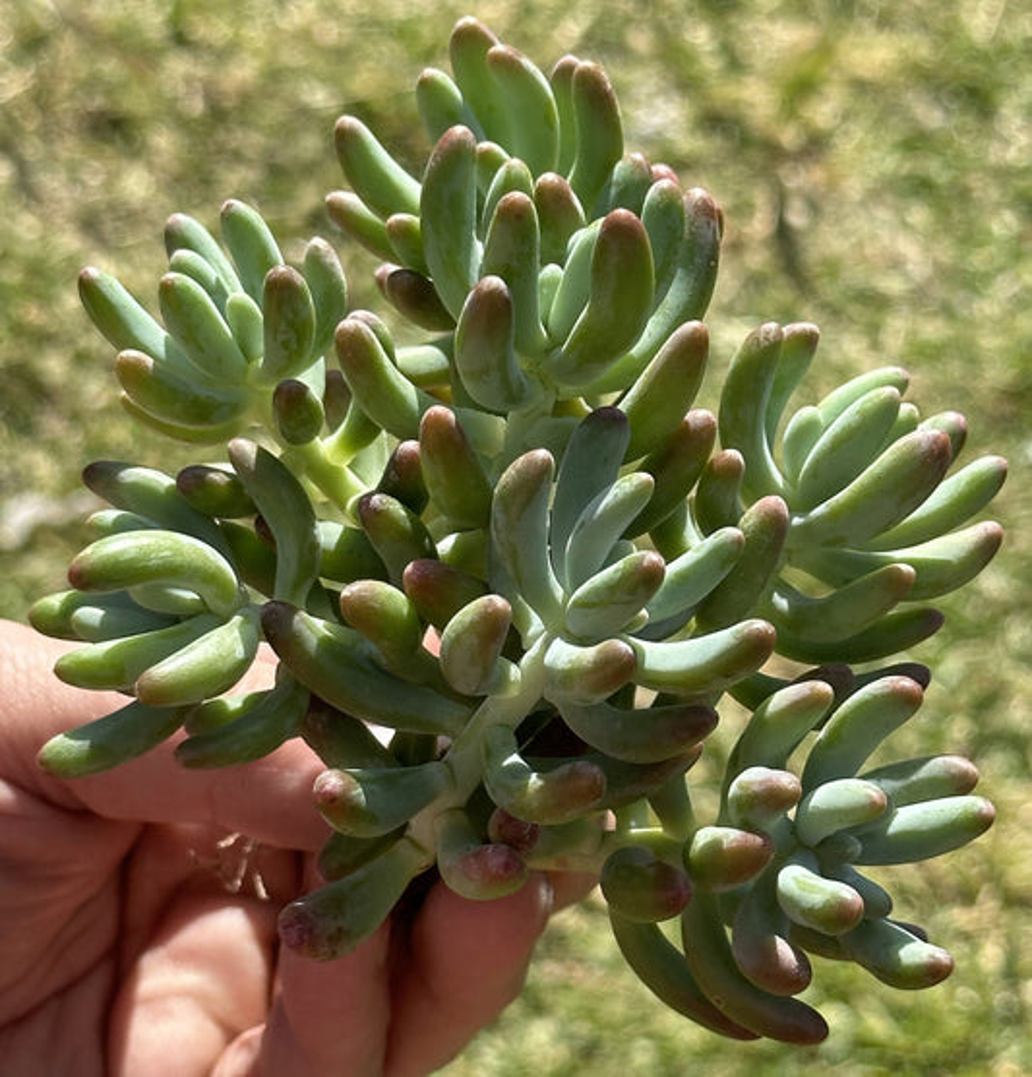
gripper aperture needed for the succulent rosette seen at (x=535, y=554)?
4.3 in
What is the distance between the camera and the succulent rosette seen at (x=535, y=554)?
9.0 in
